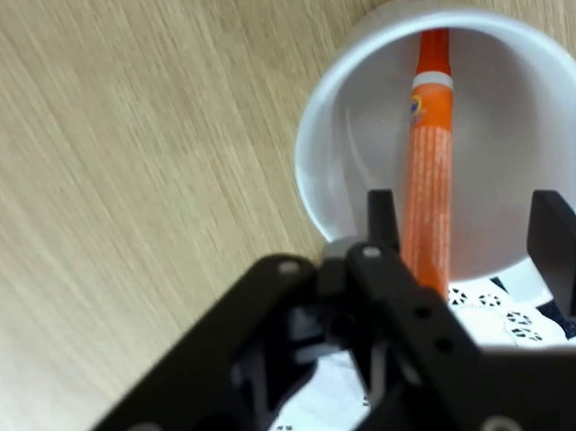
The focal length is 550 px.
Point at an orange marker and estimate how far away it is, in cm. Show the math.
Location: (425, 239)
Edge pixels: (409, 162), (450, 163)
Size in pixels = √((450 - 409)² + (163 - 162)²) = 41 px
True size ≈ 1.4 cm
Depth = focal length · true size / size in pixels = 550 · 1.4 / 41 = 18.8 cm
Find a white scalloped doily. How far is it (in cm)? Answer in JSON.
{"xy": [504, 323], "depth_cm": 28.2}
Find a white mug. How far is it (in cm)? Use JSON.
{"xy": [527, 122], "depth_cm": 20.0}
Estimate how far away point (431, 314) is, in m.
0.096
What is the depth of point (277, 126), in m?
0.258
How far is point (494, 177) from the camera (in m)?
0.211
